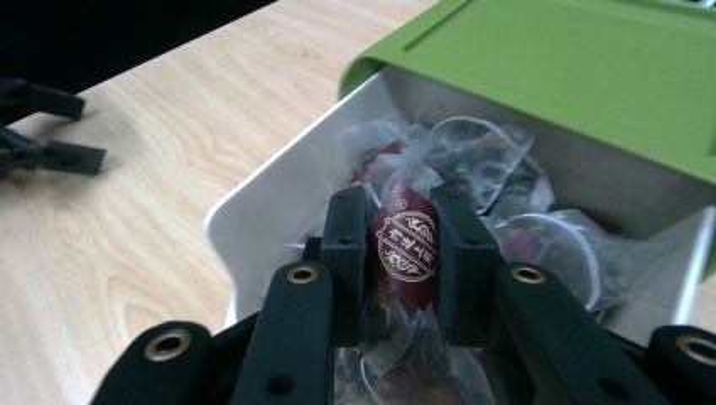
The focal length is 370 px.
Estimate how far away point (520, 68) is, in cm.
15.2
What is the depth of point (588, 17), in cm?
17.8
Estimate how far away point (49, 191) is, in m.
0.30
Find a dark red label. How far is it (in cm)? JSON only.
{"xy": [404, 230], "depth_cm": 8.7}
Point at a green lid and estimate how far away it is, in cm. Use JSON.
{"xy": [600, 64], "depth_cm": 15.1}
